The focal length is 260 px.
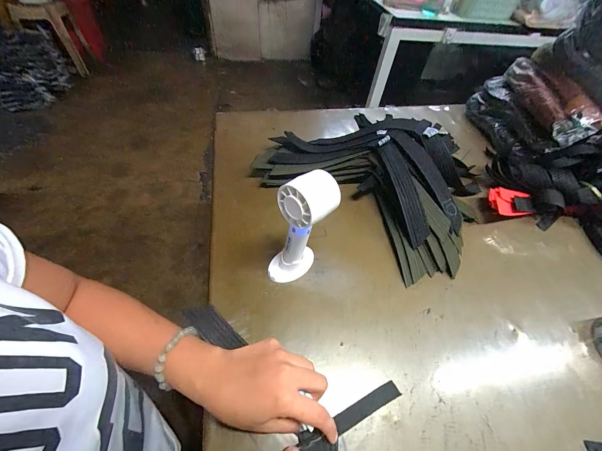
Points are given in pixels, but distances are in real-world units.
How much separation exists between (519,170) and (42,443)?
731 mm

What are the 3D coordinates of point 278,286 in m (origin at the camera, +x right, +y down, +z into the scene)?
(-0.030, 0.083, 0.354)

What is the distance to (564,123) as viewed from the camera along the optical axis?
461 mm

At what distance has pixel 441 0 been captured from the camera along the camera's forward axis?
111.3 cm

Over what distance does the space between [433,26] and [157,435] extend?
1.515 m

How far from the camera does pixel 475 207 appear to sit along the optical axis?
483 mm

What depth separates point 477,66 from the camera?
4.596 ft

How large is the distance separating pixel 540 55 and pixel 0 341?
88.5 cm

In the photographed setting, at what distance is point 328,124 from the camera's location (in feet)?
2.213

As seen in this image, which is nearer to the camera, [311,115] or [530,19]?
[311,115]

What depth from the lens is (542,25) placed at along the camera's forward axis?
1184 mm

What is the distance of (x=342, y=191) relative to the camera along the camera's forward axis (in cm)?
46.6

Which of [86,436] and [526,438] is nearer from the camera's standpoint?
[86,436]

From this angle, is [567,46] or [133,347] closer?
[133,347]

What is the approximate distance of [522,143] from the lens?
0.515 meters

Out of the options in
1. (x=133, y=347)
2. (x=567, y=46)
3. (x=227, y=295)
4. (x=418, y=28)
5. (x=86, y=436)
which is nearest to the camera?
(x=86, y=436)

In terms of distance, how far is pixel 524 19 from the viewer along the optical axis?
116.3cm

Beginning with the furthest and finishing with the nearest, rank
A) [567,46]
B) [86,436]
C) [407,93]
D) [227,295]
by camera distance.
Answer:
[407,93] → [567,46] → [227,295] → [86,436]

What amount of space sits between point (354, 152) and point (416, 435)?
397 mm

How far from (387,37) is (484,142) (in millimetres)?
850

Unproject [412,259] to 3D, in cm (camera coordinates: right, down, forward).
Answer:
(17.1, 5.2, 39.4)

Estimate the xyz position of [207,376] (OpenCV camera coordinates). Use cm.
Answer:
(-8.8, 14.3, 24.4)

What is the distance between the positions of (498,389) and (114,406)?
395 mm
